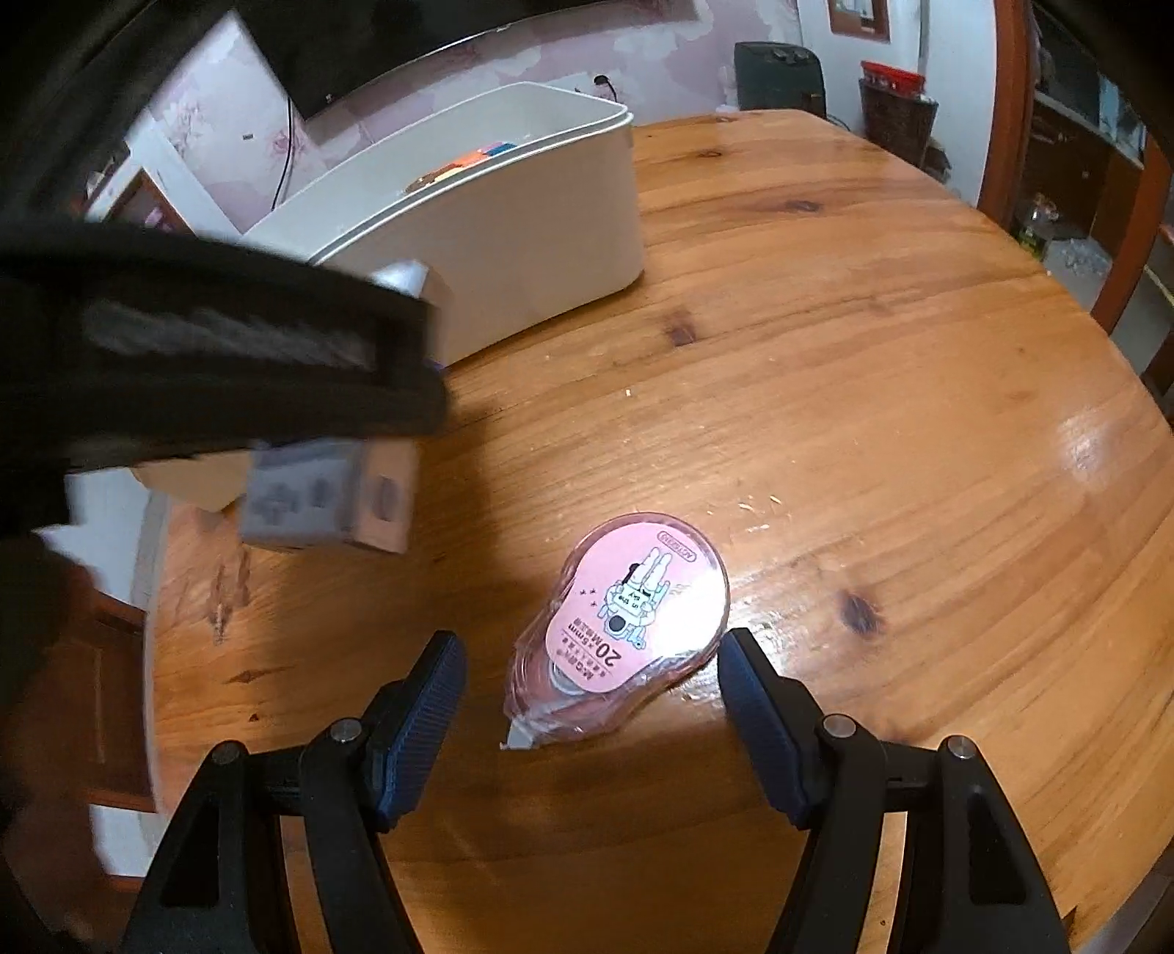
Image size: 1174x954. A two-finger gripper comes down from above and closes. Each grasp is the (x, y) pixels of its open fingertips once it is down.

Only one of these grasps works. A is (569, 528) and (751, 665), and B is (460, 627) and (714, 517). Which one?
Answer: A

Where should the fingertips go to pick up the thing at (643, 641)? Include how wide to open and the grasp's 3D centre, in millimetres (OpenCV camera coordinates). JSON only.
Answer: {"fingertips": [[542, 552], [671, 735]], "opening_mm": 69, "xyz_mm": [2, 35, 128]}

